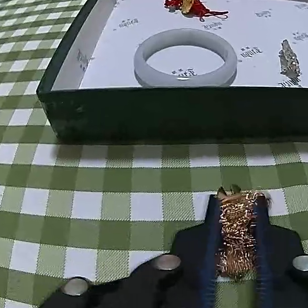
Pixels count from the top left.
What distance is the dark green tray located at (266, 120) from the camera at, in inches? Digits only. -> 5.5
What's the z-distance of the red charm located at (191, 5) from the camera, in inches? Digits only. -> 9.4
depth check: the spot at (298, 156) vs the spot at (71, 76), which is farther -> spot at (71, 76)
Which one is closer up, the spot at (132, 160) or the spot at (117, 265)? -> spot at (117, 265)
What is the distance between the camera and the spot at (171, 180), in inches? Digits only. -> 5.6
